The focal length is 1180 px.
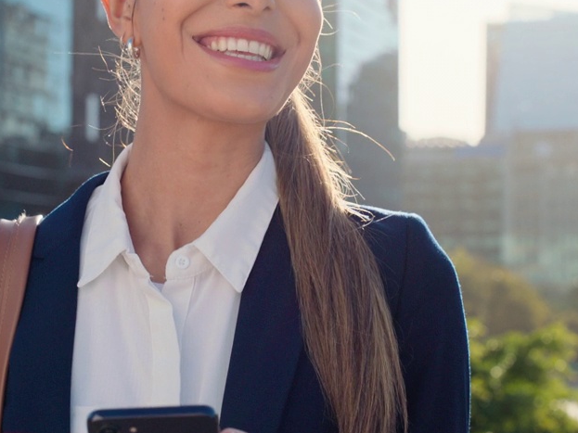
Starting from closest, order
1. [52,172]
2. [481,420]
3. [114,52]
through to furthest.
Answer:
[114,52] < [481,420] < [52,172]

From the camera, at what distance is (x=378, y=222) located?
1.78 metres

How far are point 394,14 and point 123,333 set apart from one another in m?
5.21

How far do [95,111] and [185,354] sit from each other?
1.79 meters

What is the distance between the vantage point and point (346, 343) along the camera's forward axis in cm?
165

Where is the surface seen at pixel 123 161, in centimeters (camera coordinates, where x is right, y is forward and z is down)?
(-27, 194, -9)

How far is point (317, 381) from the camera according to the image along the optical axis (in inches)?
65.5

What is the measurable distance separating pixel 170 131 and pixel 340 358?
0.44 m

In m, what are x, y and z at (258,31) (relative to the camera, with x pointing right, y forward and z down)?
(-0.04, 1.67, -0.26)

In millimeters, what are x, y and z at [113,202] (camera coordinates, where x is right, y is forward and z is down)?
(-276, 1856, -22)

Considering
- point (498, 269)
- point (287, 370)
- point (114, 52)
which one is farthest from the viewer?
point (498, 269)

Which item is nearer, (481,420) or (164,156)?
(164,156)

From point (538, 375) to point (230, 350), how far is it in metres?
19.9

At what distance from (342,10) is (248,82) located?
3.16ft

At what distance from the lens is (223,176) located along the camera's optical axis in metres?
1.83

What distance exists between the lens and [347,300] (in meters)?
1.68

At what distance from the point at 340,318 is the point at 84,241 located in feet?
1.44

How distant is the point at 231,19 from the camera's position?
1.67 metres

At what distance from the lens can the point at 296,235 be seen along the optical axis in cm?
176

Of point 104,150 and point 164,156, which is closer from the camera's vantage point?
point 164,156

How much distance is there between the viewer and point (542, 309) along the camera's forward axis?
70.2 m

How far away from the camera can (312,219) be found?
5.83ft

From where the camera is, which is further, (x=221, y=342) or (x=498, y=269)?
(x=498, y=269)
